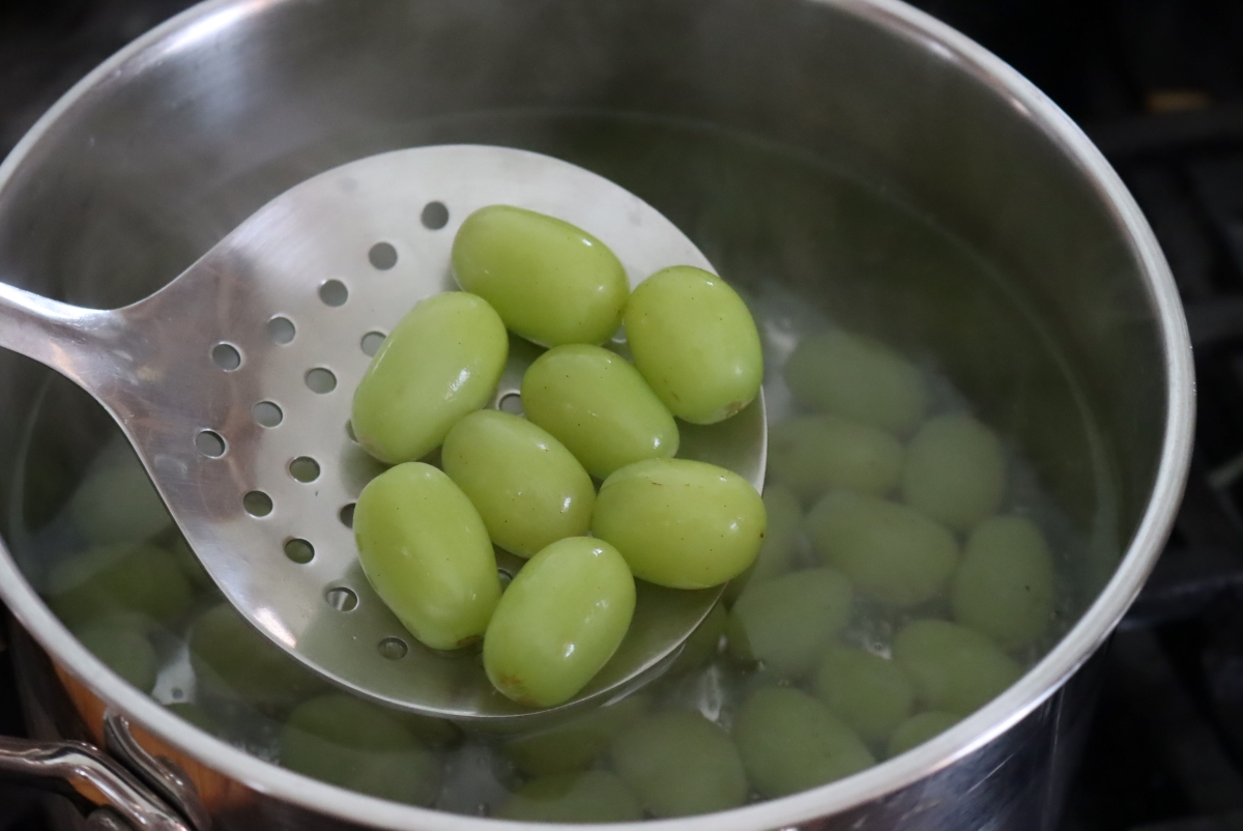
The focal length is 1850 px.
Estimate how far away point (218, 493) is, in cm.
26.1
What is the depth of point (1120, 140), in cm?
34.3
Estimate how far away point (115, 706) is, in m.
0.203
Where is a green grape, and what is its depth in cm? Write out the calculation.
Pixel: (427, 553)
Endpoints: (389, 469), (468, 643)
Size in pixels = √((468 - 389)² + (643 - 469)²) = 191 px
Actual size ≈ 2.5 cm
Depth = focal length × actual size / size in pixels = 1850 × 2.5 / 191 = 24.2 cm
